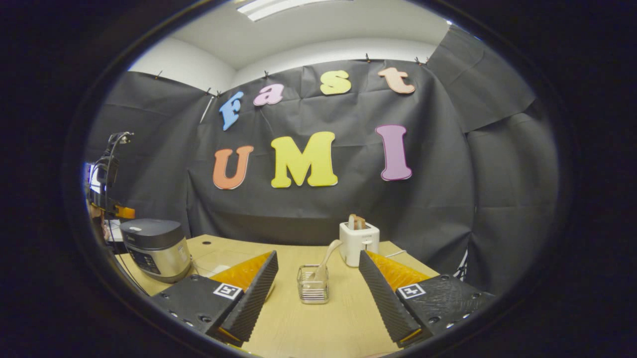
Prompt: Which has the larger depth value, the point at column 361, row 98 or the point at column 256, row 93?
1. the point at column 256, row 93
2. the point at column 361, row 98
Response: 1

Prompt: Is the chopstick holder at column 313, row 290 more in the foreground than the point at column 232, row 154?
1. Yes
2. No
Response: 1

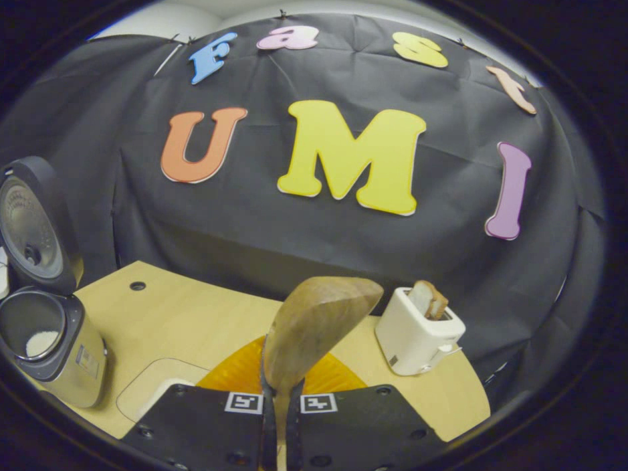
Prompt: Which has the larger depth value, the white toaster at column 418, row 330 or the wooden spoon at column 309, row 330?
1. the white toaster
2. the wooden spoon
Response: 1

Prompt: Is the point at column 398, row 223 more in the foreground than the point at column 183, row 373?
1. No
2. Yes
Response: 1

